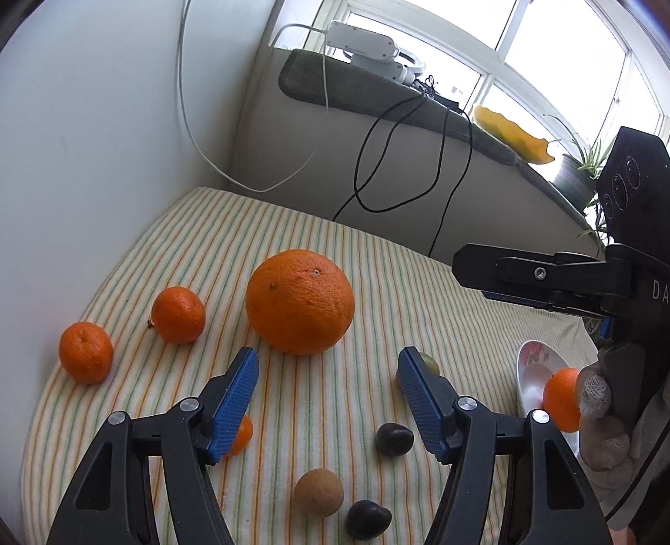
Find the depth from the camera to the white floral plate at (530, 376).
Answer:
8.9 in
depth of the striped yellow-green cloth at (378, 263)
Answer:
11.4 in
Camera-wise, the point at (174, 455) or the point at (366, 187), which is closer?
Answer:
the point at (174, 455)
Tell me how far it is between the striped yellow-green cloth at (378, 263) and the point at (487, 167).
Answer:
11.8 in
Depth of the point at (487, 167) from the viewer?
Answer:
15.4 in
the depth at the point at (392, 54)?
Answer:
12.0 in
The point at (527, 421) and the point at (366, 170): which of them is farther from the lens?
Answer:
the point at (366, 170)
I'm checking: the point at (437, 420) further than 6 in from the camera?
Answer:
no
